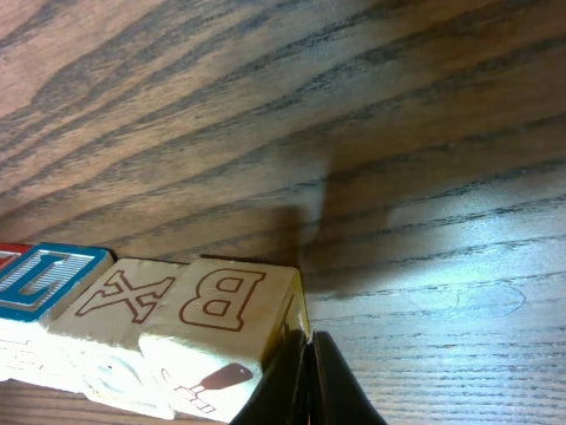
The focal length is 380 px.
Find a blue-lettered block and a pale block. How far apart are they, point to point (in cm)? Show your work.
Blue-lettered block: pixel (10, 311), depth: about 10.0 cm
Pale block: pixel (222, 319), depth: about 8.5 cm
Offset in the image plane: about 6.0 cm
Depth offset = 10.0 - 8.5 = 1.5 cm
Distance = sqrt(offset in the image plane^2 + depth offset^2) = sqrt(6.0^2 + 1.5^2) = 6.2 cm
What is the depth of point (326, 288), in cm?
10.4
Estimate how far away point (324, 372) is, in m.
0.07
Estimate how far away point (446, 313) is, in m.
0.10
